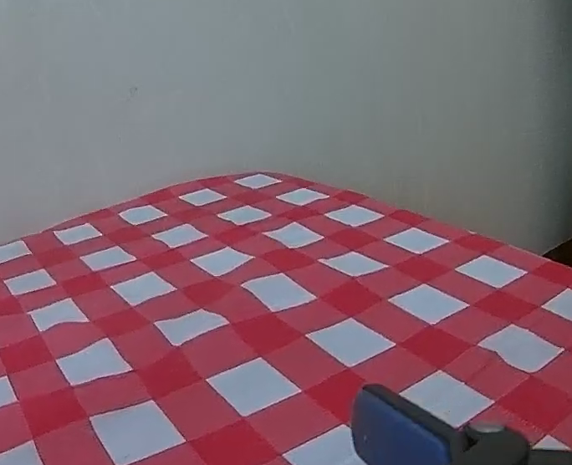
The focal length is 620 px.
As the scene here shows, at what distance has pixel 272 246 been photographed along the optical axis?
1.387 feet

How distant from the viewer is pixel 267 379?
11.17 inches

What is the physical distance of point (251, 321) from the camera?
1.091 ft

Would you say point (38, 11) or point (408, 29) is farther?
point (408, 29)

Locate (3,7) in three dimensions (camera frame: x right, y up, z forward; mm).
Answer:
(-219, 184, 441)

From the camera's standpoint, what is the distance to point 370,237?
0.43 m

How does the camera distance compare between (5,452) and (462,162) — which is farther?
(462,162)

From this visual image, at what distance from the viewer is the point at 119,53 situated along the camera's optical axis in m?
0.51

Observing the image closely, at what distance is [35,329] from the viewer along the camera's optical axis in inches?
13.13

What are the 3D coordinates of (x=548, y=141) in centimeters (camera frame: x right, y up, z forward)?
(42.8, 14.3, 93.6)

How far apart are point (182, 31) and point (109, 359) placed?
34.1 centimetres

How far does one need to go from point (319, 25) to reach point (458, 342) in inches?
16.72

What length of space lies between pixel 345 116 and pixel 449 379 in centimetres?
44.3

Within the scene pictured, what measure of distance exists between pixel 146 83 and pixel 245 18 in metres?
0.12

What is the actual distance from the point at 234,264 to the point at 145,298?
6.5 centimetres

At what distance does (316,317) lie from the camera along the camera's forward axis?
1.093 ft

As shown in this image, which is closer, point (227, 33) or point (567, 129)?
point (227, 33)

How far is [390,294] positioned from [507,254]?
9.3 centimetres

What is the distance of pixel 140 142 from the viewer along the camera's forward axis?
54.0 centimetres

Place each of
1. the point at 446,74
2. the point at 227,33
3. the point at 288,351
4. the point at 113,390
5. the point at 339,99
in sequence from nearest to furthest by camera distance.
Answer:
1. the point at 113,390
2. the point at 288,351
3. the point at 227,33
4. the point at 339,99
5. the point at 446,74

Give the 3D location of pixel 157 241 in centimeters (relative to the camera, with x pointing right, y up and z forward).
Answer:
(-9.4, -0.6, 45.0)

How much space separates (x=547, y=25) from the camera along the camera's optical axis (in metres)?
0.88

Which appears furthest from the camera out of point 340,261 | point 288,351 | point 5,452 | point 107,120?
point 107,120
